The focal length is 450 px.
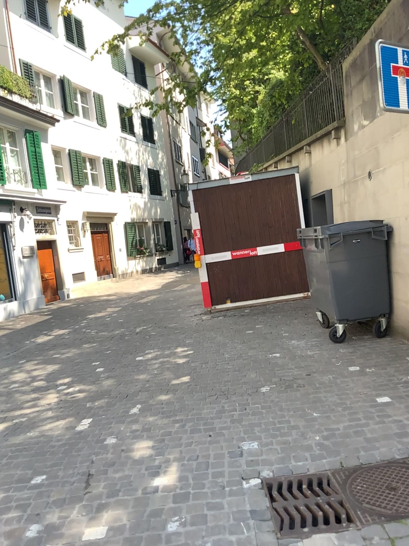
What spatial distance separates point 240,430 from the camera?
3.21 m

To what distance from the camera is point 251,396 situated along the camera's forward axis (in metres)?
3.84

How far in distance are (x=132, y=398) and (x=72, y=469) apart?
1255mm

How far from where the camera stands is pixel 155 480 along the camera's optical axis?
2.68 meters

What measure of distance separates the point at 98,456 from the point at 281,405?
1424mm

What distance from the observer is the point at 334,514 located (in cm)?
219

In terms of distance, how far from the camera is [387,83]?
12.2 ft

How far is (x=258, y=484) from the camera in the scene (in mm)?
2523

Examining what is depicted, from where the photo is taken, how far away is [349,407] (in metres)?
3.34

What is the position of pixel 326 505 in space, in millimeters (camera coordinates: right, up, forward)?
(602, -1167, 2266)

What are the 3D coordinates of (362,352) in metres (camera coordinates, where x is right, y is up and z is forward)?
(1.59, -0.82, 4.60)

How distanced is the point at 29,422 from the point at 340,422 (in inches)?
102

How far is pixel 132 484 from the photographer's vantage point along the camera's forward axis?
8.76 feet

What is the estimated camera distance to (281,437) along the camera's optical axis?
9.98 ft

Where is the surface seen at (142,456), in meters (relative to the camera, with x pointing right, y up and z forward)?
(-0.41, -1.22, 3.00)
